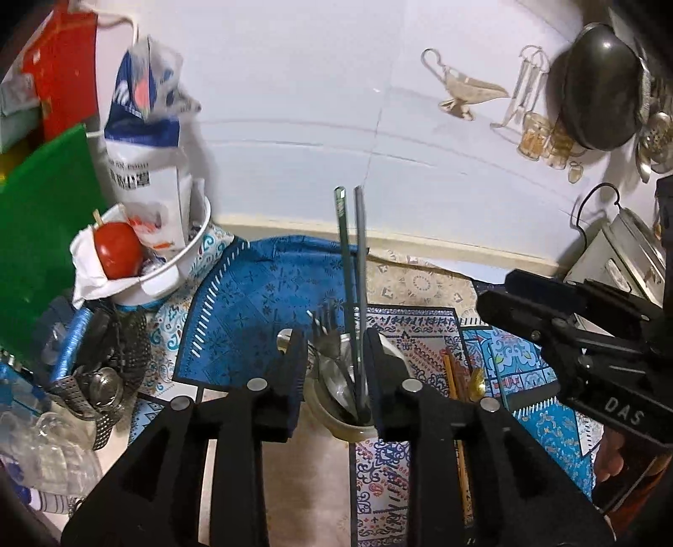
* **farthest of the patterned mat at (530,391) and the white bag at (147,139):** patterned mat
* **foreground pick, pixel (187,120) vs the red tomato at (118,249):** red tomato at (118,249)
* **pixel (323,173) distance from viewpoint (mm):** 339
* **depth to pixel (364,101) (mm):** 263
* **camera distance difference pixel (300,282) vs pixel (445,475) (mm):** 328
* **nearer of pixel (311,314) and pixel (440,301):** pixel (311,314)
